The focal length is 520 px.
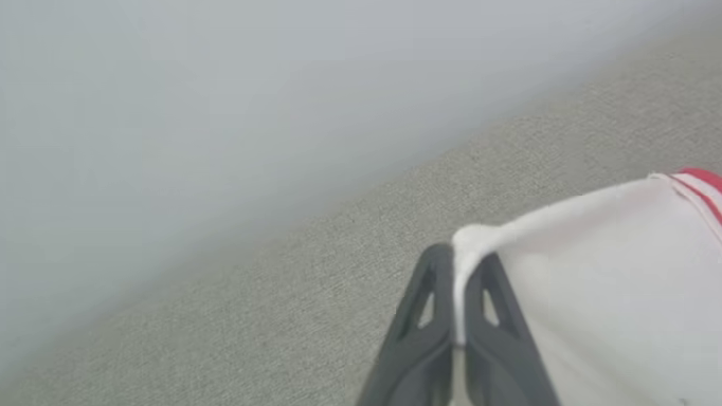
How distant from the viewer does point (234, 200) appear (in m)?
0.51

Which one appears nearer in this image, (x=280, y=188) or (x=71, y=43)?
(x=71, y=43)

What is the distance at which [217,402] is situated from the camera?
292 mm

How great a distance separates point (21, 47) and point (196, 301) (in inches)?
8.42

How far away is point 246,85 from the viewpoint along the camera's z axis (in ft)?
1.46

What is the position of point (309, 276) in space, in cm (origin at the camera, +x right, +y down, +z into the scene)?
(-3.2, 4.7, 34.1)

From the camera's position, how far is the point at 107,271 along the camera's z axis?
534 mm

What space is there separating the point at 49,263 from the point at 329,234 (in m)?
0.29

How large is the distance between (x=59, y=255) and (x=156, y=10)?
24.5cm

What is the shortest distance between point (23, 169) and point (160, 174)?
9.5cm

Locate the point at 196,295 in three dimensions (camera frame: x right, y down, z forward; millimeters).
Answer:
(-107, 62, 370)

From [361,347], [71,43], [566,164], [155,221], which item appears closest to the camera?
[361,347]

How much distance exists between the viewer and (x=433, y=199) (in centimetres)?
35.3

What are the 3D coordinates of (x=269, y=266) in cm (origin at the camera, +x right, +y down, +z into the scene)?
(-5.9, 4.3, 36.4)

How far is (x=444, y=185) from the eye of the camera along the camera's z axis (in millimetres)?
362

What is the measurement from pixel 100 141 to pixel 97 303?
18.4 cm

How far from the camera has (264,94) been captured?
1.491 ft

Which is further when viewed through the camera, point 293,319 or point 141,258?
point 141,258

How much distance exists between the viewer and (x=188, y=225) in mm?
520

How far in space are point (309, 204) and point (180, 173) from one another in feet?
0.37

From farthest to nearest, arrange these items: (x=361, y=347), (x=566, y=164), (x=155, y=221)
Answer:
(x=155, y=221), (x=566, y=164), (x=361, y=347)

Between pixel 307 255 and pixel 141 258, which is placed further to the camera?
pixel 141 258

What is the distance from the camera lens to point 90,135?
0.45 metres
